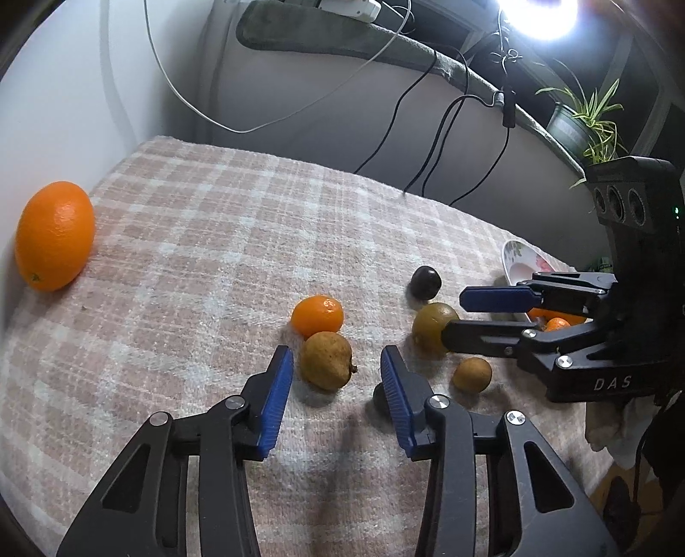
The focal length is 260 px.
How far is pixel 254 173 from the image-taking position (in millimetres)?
229

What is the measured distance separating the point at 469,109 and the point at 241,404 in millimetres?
482

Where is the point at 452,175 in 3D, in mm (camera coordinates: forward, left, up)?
(428, -214, 204)

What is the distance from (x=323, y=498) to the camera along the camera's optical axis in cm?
9.3

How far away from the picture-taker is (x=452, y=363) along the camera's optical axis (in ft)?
0.55

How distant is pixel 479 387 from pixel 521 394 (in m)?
0.07

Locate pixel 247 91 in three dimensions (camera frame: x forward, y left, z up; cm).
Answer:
(30.8, 13.9, 29.7)

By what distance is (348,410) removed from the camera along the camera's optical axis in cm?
12.6

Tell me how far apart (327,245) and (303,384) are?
10.9 cm

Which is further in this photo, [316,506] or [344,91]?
[344,91]

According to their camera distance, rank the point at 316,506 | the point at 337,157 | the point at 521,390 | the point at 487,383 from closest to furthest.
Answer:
the point at 316,506 < the point at 487,383 < the point at 521,390 < the point at 337,157

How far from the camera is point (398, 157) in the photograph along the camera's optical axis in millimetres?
406

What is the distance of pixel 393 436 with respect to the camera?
0.403 feet

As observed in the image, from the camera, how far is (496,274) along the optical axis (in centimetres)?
26.4

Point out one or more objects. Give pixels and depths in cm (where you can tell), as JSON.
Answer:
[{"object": "large orange", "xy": [55, 236]}, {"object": "small orange", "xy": [317, 315], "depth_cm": 14.0}, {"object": "brown pear-shaped fruit", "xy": [326, 361], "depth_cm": 12.2}, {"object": "potted plant", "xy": [586, 120]}, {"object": "plaid cloth", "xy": [214, 257], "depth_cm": 15.9}]

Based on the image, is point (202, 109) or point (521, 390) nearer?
point (521, 390)

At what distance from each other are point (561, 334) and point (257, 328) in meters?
0.16

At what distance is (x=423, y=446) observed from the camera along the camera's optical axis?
0.07 meters
